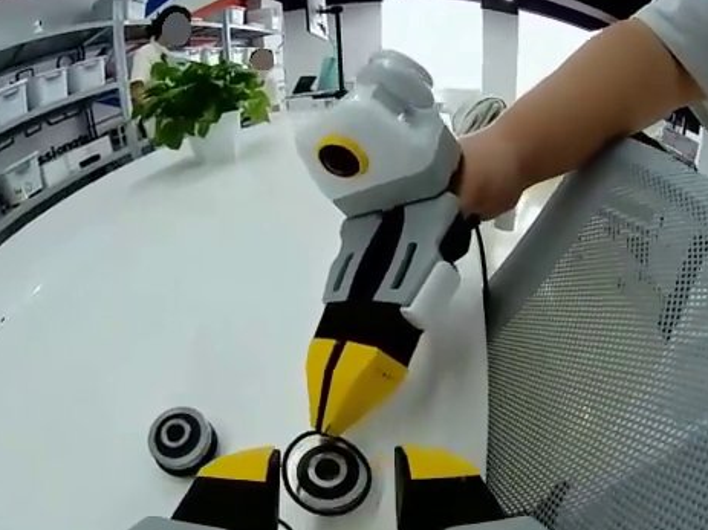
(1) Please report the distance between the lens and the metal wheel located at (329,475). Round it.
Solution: 0.13 m
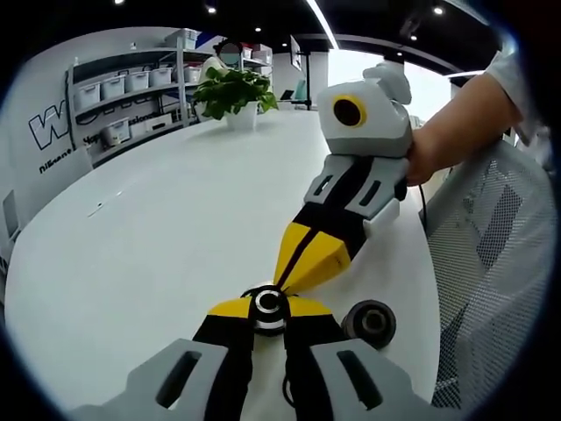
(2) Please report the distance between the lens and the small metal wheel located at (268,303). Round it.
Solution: 0.12 m
